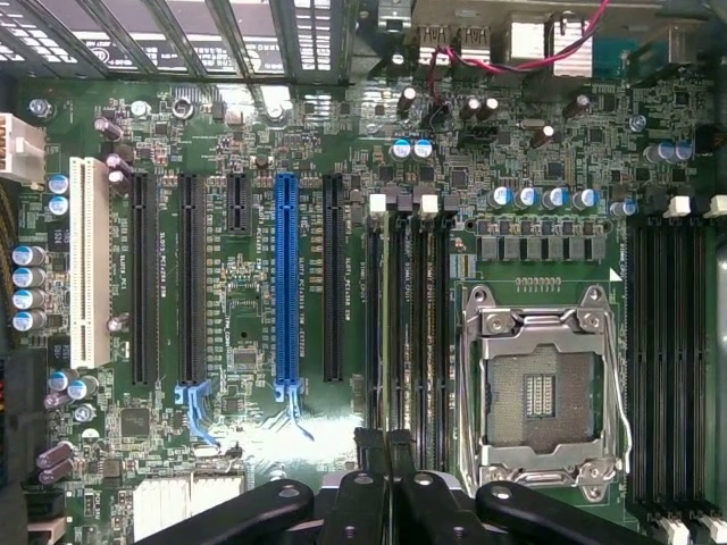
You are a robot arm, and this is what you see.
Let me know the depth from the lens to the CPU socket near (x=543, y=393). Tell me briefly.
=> That's 8.2 inches.
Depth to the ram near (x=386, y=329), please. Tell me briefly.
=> Around 7.9 inches.
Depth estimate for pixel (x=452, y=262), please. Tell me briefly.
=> It's 8.1 inches away.
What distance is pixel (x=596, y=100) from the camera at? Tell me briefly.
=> 8.4 inches.
